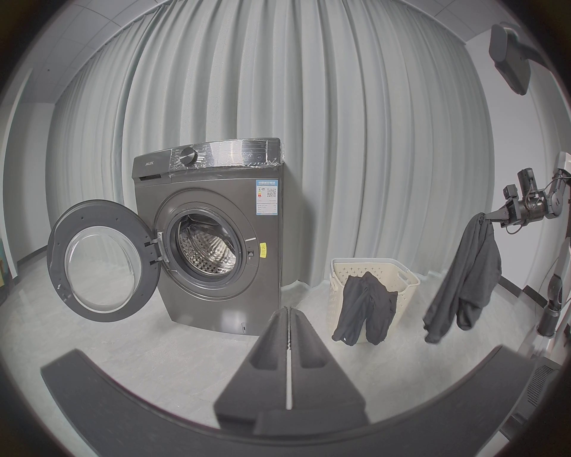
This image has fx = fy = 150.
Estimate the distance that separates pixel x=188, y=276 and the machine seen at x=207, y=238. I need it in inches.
11.4
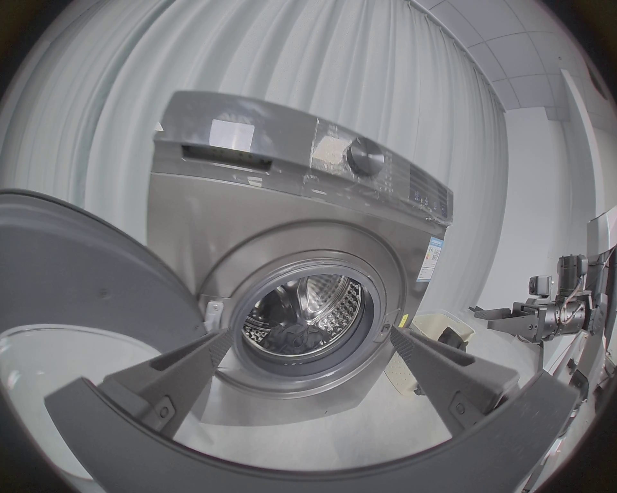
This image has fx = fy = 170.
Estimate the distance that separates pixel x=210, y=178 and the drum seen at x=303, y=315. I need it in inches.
23.3
